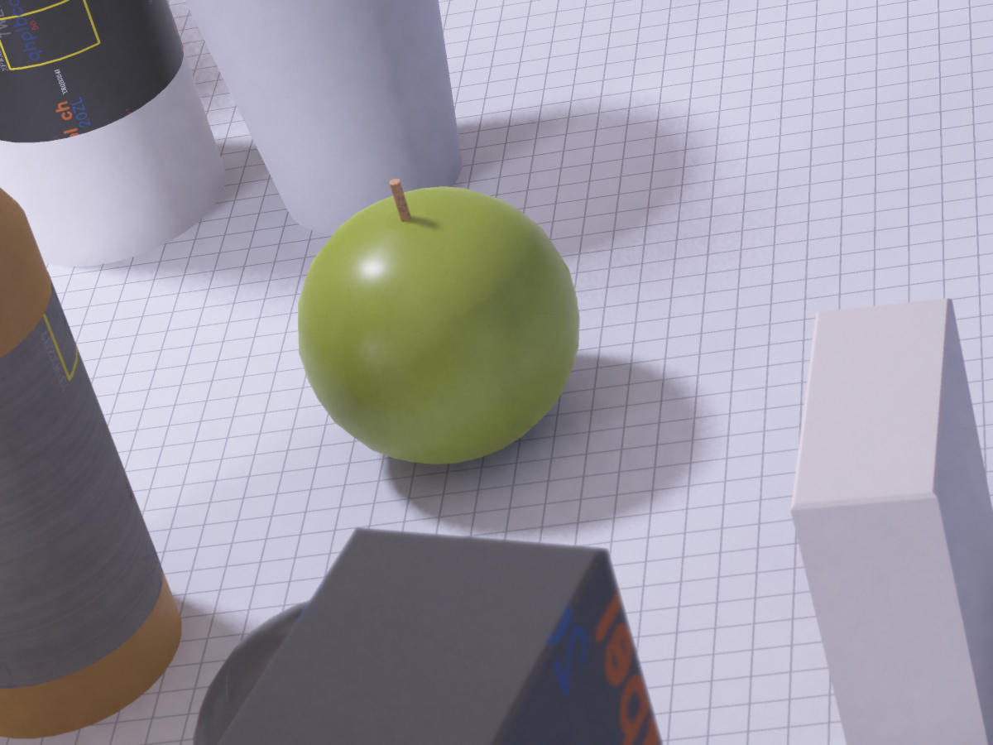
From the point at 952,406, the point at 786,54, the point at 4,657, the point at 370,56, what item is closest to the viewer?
the point at 952,406

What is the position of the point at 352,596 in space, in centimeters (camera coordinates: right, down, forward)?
(-1.9, 3.0, 42.8)

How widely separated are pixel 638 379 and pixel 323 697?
0.362m

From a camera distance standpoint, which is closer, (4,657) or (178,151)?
(4,657)

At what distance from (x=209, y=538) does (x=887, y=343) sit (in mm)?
193

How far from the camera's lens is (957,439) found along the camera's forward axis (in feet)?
2.075

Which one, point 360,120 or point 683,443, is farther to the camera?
point 360,120

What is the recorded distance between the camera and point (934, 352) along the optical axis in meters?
0.631

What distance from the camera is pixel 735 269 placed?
2.610 ft

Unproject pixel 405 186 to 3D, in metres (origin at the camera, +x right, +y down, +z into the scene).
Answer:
(-0.024, -0.048, 0.844)

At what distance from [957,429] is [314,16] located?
239mm

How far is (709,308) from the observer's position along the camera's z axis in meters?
0.785

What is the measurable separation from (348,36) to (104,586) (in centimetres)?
17.7

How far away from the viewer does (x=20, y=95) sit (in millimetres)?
839

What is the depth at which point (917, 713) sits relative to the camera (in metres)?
0.629

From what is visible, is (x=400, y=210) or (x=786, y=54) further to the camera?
(x=786, y=54)

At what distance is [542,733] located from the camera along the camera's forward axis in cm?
41.0

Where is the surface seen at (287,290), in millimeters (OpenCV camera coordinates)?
(-54, -21, 836)

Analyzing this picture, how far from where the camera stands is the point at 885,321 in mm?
643

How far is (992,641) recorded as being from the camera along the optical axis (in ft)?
2.146

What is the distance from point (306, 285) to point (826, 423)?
0.542 feet

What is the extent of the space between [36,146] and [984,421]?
0.270 m

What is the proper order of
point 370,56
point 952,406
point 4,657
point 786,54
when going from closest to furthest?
1. point 952,406
2. point 4,657
3. point 370,56
4. point 786,54
